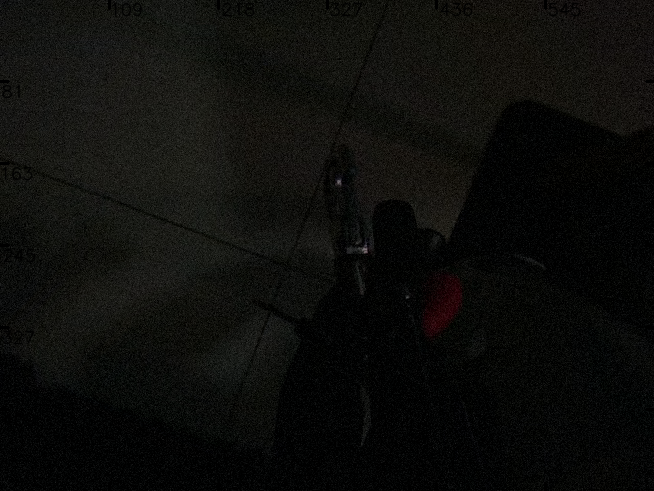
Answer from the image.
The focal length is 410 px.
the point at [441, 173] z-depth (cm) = 63
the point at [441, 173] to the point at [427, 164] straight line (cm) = 3
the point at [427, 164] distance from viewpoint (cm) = 62
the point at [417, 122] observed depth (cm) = 61
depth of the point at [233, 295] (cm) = 64
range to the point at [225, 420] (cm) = 67
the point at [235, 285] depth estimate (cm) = 64
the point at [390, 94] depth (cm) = 60
